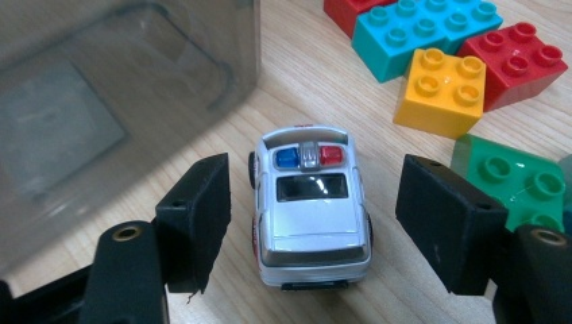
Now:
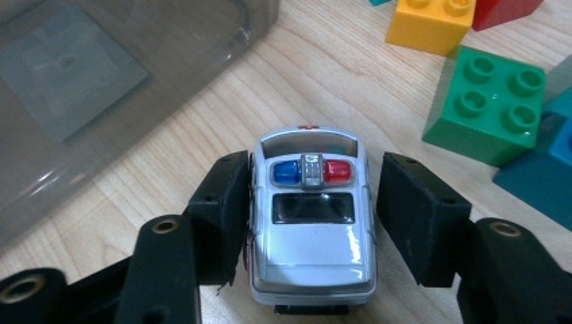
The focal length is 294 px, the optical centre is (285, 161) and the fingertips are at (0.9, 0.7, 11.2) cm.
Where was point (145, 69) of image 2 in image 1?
[122, 129]
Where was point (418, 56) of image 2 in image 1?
[427, 138]
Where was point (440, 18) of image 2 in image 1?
[450, 107]
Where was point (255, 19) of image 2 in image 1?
[238, 80]
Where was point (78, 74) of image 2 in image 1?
[61, 132]
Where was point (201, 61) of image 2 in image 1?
[183, 120]
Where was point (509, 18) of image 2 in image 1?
[516, 100]
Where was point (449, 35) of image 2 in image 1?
[460, 123]
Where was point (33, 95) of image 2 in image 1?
[10, 148]
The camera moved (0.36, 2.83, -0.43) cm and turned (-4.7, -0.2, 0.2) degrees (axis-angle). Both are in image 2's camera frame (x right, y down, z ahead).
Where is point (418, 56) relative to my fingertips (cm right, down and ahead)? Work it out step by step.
In image 1: (427, 138)
Lens distortion: small
Without the rotation = (427, 138) rotated by (4.7, 0.2, -0.2) degrees = (430, 113)
Shift in y = 113 - 56 = 57 px
Pixels from centre = 113 - 161 = -48 px
Depth = (focal length * move down - pixels from centre * move ahead) / shift = (294 * 2.83 - (-48) * (-0.43)) / 57 = (832.02 - 20.64) / 57 = 811.38 / 57 = 14.2 cm
Right of the camera = (x - centre x) * depth / focal length = (418 - 285) * 14.2 / 294 = 6.4 cm
Down from the camera = (y - centre y) * depth / focal length = (56 - 161) * 14.2 / 294 = -5.1 cm
From the fingertips = (right, down, depth) - fingertips = (6.4, -5.1, 14.2) - (0.9, 0.7, 11.2) = (5.5, -5.8, 3.0) cm
Between the fingers? no
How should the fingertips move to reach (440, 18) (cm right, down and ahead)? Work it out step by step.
In image 1: (450, 107)
Lens distortion: small
Without the rotation = (450, 107) rotated by (4.7, 0.2, -0.2) degrees = (454, 81)
Shift in y = 81 - 18 = 63 px
Pixels from centre = 81 - 161 = -80 px
Depth = (focal length * move down - pixels from centre * move ahead) / shift = (294 * 2.83 - (-80) * (-0.43)) / 63 = (832.02 - 34.4) / 63 = 797.62 / 63 = 12.7 cm
Right of the camera = (x - centre x) * depth / focal length = (440 - 285) * 12.7 / 294 = 6.7 cm
Down from the camera = (y - centre y) * depth / focal length = (18 - 161) * 12.7 / 294 = -6.2 cm
From the fingertips = (right, down, depth) - fingertips = (6.7, -6.2, 12.7) - (0.9, 0.7, 11.2) = (5.8, -6.9, 1.5) cm
Between the fingers? no
